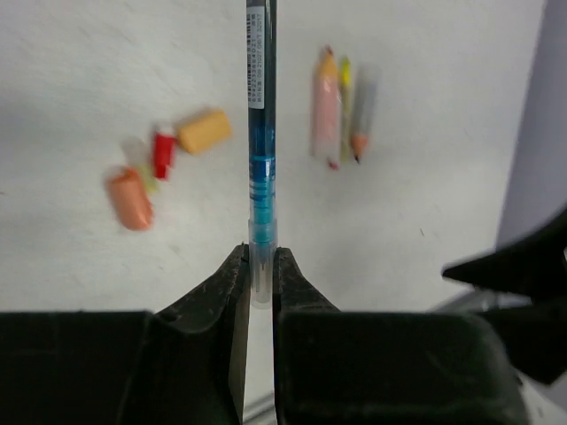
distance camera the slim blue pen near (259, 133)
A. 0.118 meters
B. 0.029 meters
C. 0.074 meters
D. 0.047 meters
A
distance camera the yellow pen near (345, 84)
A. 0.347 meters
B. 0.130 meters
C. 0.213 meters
A
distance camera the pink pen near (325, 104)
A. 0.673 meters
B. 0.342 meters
B
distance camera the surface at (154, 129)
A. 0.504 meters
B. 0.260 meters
B
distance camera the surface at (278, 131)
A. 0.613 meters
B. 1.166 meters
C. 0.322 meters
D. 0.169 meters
C
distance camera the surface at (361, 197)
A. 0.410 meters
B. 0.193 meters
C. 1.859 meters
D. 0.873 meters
A
